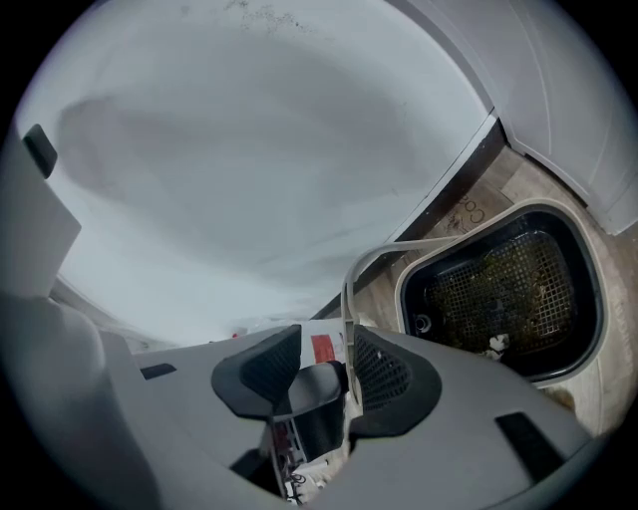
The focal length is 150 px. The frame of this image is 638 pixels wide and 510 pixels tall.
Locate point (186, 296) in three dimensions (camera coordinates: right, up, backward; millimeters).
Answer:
(-508, -159, -442)

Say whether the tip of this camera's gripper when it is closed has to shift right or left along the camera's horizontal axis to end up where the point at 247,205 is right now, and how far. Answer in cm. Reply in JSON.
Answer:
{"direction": "left", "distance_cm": 12.1}

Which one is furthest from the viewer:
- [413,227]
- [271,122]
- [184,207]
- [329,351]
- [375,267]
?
[375,267]

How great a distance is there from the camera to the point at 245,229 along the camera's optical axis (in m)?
0.277

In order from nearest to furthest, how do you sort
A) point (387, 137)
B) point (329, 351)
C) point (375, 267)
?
point (387, 137) < point (329, 351) < point (375, 267)

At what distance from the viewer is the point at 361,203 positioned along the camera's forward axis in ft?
0.885

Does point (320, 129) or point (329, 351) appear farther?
point (329, 351)

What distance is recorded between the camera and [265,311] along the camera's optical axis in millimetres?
624

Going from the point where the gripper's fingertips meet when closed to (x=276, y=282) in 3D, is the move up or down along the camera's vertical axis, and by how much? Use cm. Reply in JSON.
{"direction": "down", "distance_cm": 3.4}

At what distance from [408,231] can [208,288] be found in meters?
0.610

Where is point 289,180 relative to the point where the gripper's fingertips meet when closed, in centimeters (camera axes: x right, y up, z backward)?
(-4.4, 16.7, -11.1)

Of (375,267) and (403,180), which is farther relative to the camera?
(375,267)

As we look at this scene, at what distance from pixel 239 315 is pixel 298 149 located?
0.711 metres

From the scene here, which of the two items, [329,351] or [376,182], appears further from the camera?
[329,351]

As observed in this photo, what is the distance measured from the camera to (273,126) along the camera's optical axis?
0.152 m

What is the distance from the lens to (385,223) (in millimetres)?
318

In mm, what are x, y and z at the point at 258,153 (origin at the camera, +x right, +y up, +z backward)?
(-88, 139, -177)

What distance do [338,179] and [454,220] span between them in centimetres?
28.3

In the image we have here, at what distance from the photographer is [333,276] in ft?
1.551

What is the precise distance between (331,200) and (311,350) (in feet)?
1.222

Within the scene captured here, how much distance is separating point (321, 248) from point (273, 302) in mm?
341

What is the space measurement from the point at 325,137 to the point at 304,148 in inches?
1.27

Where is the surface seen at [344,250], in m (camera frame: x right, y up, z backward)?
(0.056, 0.009, -0.377)

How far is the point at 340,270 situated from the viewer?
17.81 inches

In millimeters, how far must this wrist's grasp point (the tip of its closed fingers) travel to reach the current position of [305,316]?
714

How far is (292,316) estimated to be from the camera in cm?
72.5

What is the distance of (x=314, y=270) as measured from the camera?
0.427m
